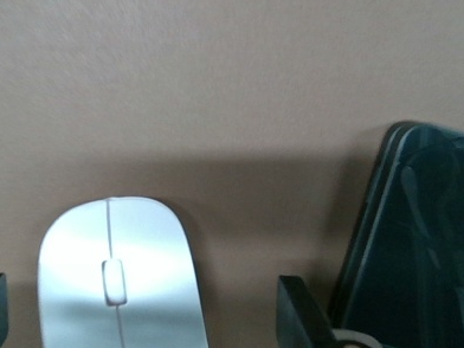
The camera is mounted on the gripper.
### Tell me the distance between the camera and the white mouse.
about 16.3 centimeters

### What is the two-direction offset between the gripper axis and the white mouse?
left by 0.9 centimeters / down by 0.3 centimeters

